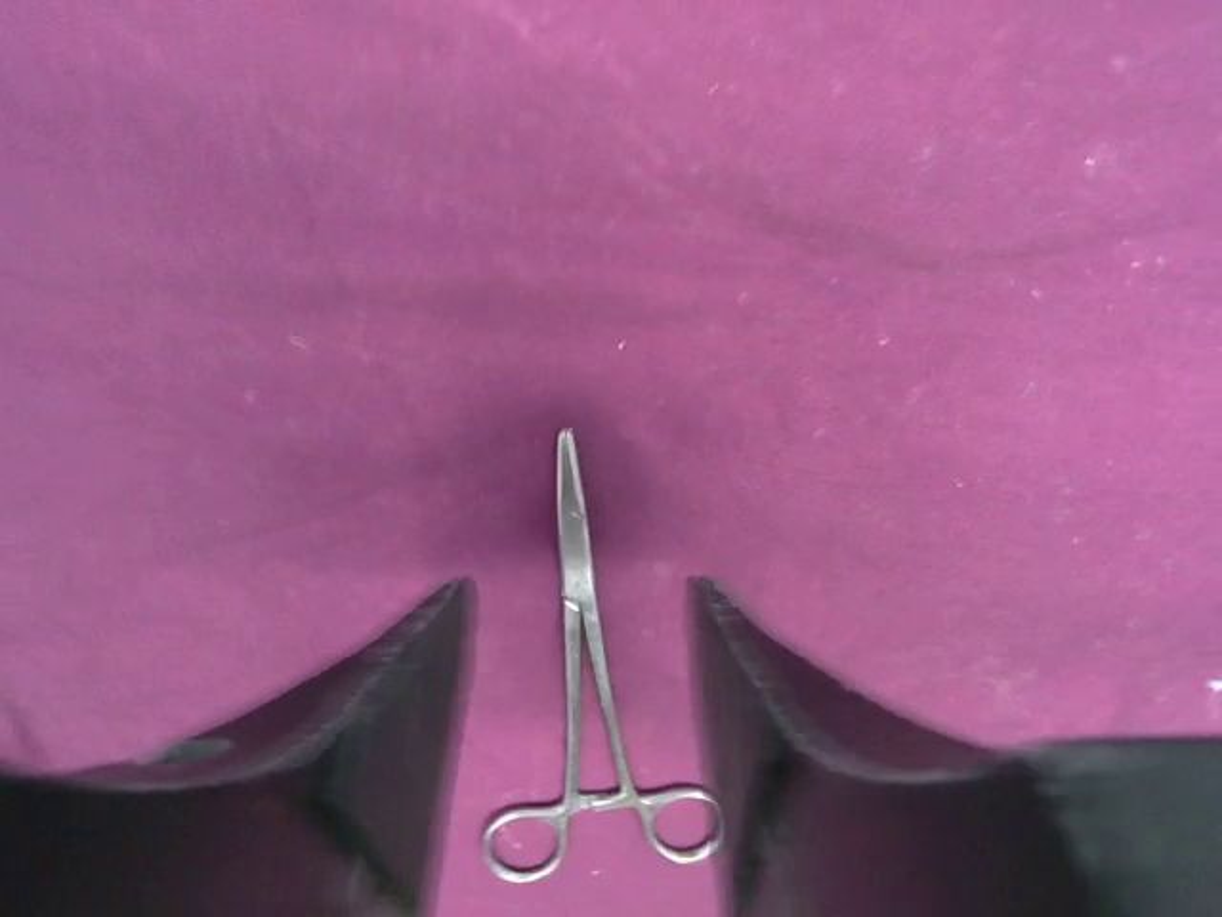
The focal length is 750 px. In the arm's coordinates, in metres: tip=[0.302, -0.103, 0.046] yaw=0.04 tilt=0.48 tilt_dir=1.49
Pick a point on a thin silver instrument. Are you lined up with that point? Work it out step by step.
Thin silver instrument: at (579, 597)
Where the gripper would land: (578, 516)
Gap right in the picture ≈ 0.000 m
Gap up in the picture ≈ -0.023 m
Picture right, in the arm's axes = (cos(yaw), sin(yaw)) = (cos(0.04), sin(0.04)) = (0.999, 0.040)
Picture up, in the arm's axes = (-sin(yaw), cos(yaw)) = (-0.040, 0.999)
Move = gap right × picture right + gap up × picture up = 0.000 × (0.999, 0.040) + (-0.023) × (-0.040, 0.999) = (0.001, -0.023) m
New position = tip + move = (0.302, -0.103) + (0.001, -0.023) = (0.303, -0.126) m
Length of the move = √(0.001² + (-0.023)²) = 0.023 m
Lined up (within 0.02 m)? 0.023 ≥ 0.02, so no
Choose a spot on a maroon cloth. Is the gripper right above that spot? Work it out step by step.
Maroon cloth: at (854, 277)
Where the gripper would land: (578, 516)
Gap right in the picture ≈ 0.062 m
Gap up in the picture ≈ 0.056 m
Picture right, in the arm's axes = (cos(yaw), sin(yaw)) = (cos(0.04), sin(0.04)) = (0.999, 0.040)
Picture up, in the arm's axes = (-sin(yaw), cos(yaw)) = (-0.040, 0.999)
Move = gap right × picture right + gap up × picture up = 0.062 × (0.999, 0.040) + 0.056 × (-0.040, 0.999) = (0.060, 0.058) m
New position = tip + move = (0.302, -0.103) + (0.060, 0.058) = (0.362, -0.045) m
Length of the move = √(0.060² + 0.058²) = 0.083 m
Lined up (within 0.02 m)? 0.083 ≥ 0.02, so no
